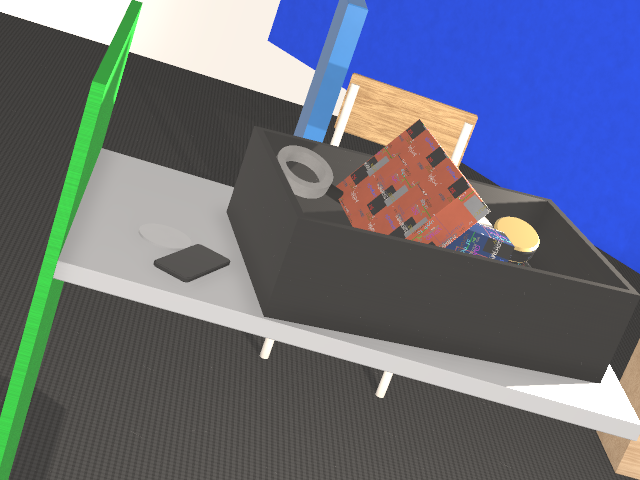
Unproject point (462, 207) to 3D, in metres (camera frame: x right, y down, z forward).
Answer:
(0.222, -0.051, 2.005)

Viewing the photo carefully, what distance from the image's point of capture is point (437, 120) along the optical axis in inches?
160.49

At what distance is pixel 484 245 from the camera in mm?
2088

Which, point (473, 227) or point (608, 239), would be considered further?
point (608, 239)

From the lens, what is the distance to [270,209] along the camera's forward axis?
2.054 meters

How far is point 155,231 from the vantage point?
2120 mm

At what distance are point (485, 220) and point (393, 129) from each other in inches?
72.56

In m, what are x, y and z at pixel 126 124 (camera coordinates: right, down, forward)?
(-0.840, -0.502, 5.582)

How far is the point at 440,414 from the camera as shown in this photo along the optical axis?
4017mm

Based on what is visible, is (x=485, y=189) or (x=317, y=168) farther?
(x=485, y=189)

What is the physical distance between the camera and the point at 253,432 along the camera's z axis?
139.57 inches

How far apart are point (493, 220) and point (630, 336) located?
2.970 meters

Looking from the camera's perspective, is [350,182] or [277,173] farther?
[350,182]

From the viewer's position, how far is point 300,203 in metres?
2.327

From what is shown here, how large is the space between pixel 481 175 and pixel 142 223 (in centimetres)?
469.4

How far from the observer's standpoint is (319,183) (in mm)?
2192

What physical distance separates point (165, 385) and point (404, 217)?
5.668 feet
